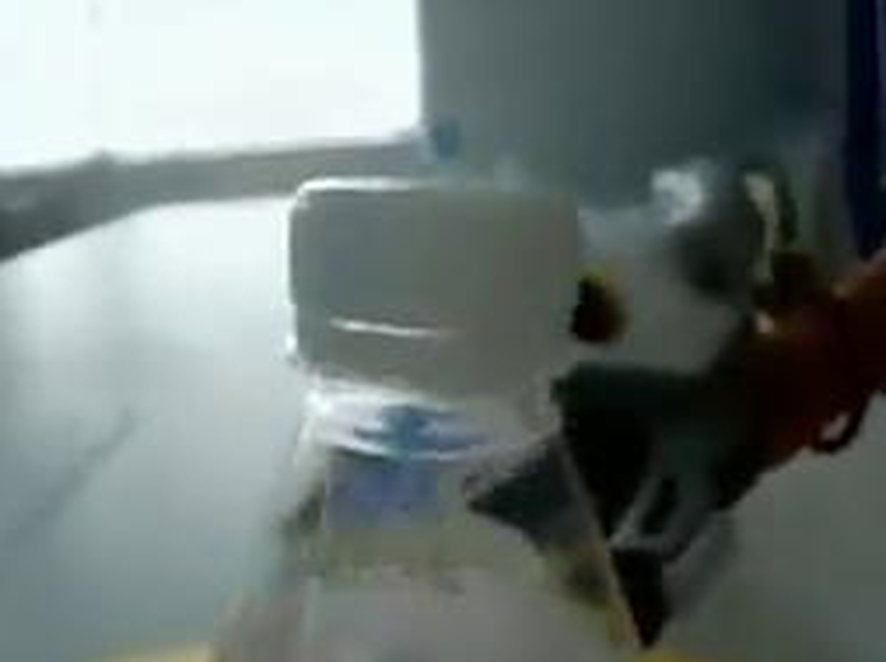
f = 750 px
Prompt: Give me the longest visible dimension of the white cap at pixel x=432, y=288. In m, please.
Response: 0.029 m

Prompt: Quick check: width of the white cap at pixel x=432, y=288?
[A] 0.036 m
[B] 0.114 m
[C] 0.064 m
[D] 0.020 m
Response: D

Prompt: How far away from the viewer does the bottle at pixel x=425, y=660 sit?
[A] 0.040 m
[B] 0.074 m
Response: B

